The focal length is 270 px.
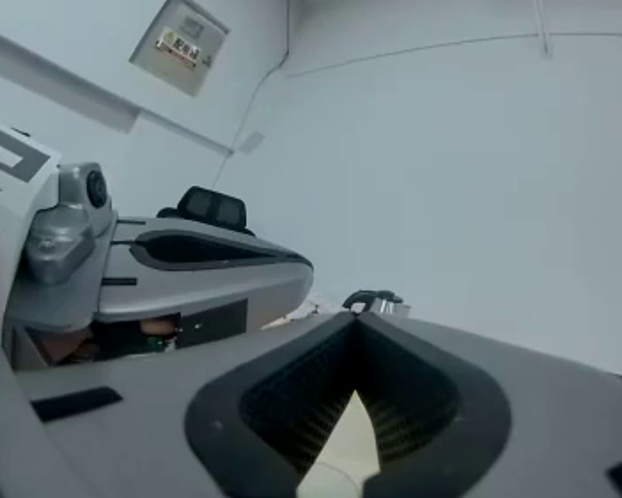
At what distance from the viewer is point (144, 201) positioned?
58.60 inches

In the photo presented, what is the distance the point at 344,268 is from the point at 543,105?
1.073 metres

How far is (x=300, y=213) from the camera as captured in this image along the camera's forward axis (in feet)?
4.697

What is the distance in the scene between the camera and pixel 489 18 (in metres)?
0.783

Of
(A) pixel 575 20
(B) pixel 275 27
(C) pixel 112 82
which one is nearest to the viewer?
(A) pixel 575 20

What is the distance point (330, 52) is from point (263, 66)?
554 mm

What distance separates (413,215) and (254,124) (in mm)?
1300

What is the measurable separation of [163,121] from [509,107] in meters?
1.819

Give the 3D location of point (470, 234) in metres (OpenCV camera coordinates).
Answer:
(0.572, -0.033, 0.867)

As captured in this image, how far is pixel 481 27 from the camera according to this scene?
0.818 m

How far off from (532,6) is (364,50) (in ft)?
3.118

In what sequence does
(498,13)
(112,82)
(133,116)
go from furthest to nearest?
(133,116) > (112,82) > (498,13)

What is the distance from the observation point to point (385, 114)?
114.6 centimetres

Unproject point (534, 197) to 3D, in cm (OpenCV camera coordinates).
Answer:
(76.4, -14.4, 72.1)

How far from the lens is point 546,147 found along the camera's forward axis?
68.5 cm

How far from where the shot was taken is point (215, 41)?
1.416 m

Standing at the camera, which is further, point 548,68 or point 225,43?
point 225,43

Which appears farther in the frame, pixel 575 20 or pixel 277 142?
pixel 277 142

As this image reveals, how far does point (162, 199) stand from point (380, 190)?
1.295m

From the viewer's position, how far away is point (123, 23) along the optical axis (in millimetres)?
1025

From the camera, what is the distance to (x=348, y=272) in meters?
1.196

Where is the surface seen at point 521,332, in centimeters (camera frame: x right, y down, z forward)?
(67.4, 31.0, 73.2)
